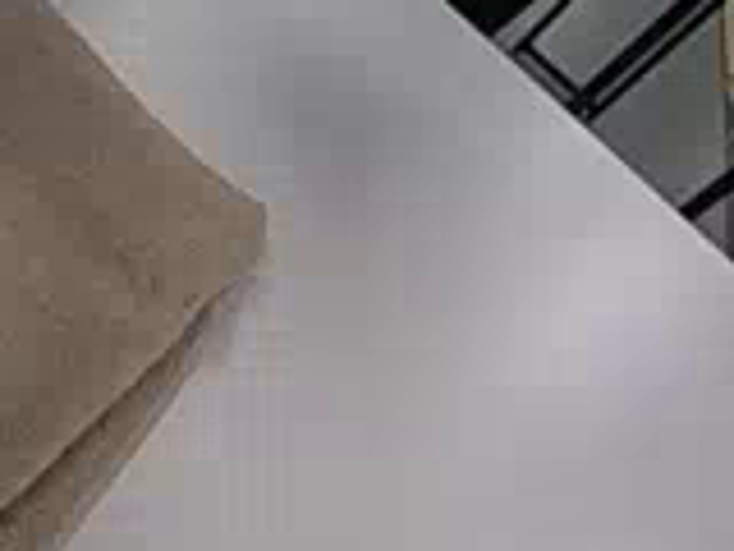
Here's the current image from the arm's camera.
What depth does the camera see the surface at (20, 461) at, in centimetres? 32.2 centimeters.
What's the camera depth reading for the surface at (539, 539), in centimetres? 48.5 centimeters.
Please tell me the depth of the surface at (571, 300) as seen from the camera. Report lengths in centimetres. 64.5 centimeters.
Compute the depth of the surface at (71, 498) in camera coordinates. Report lengths in centimetres. 33.0 centimeters.
